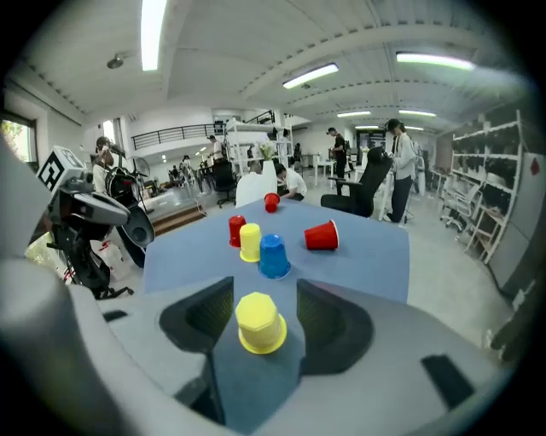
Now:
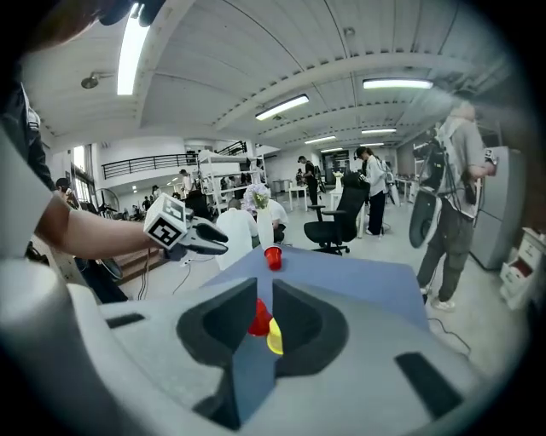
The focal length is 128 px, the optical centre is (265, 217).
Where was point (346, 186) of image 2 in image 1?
[370, 161]
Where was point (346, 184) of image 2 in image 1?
[371, 159]
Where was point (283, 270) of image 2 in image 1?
[277, 212]
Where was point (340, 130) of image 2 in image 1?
[376, 106]
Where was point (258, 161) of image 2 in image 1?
[286, 131]
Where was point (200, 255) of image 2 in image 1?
[219, 217]
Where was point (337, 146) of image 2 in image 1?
[373, 123]
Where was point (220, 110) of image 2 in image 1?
[246, 78]
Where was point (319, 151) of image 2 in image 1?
[353, 127]
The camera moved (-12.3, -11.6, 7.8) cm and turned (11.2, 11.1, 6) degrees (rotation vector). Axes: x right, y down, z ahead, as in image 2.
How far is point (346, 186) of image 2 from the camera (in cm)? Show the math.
Same point in image 1: (370, 161)
Lens distortion: too large to triangulate
Estimated depth ≈ 143.4 cm
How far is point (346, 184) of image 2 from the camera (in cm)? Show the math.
Same point in image 1: (371, 159)
Lens distortion: too large to triangulate
Estimated depth ≈ 141.0 cm
